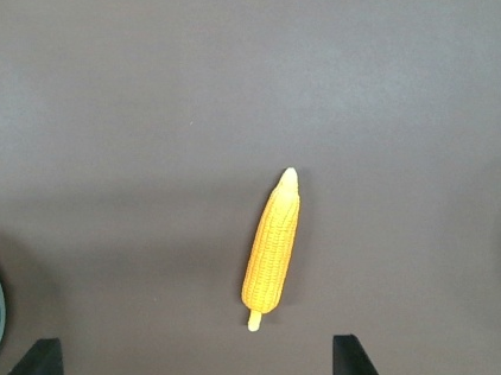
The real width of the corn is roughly 46 mm.
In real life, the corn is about 217 mm long.
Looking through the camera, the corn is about 555 mm away.
